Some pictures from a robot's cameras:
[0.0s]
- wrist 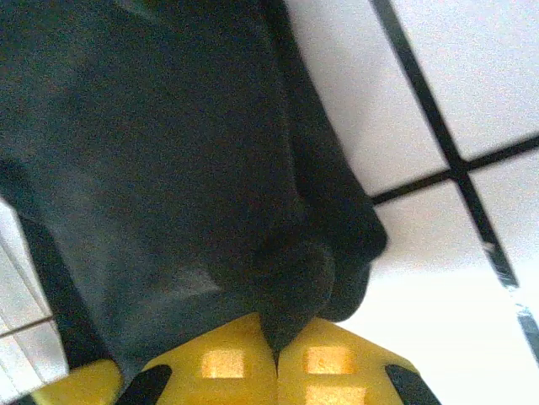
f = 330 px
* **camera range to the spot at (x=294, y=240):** 4.0 inches
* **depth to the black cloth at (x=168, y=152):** 4.6 inches
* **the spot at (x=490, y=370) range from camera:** 3.9 inches
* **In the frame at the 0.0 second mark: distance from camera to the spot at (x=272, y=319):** 3.3 inches
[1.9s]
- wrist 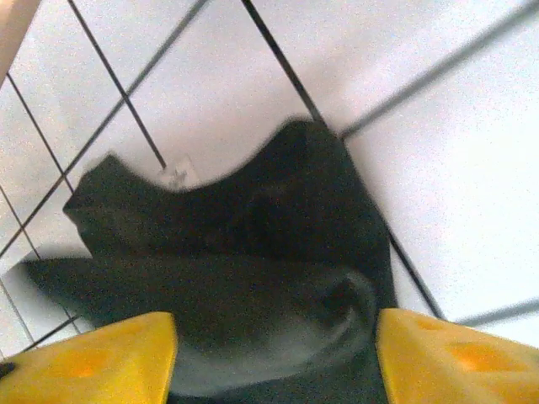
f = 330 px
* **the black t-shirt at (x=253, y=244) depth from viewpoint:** 6.8 inches
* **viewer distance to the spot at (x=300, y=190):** 6.0 inches
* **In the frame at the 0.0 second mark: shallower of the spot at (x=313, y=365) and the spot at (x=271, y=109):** the spot at (x=313, y=365)
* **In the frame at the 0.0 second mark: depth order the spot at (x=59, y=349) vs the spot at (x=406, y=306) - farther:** the spot at (x=59, y=349)
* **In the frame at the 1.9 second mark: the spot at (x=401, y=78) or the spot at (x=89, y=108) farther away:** the spot at (x=89, y=108)
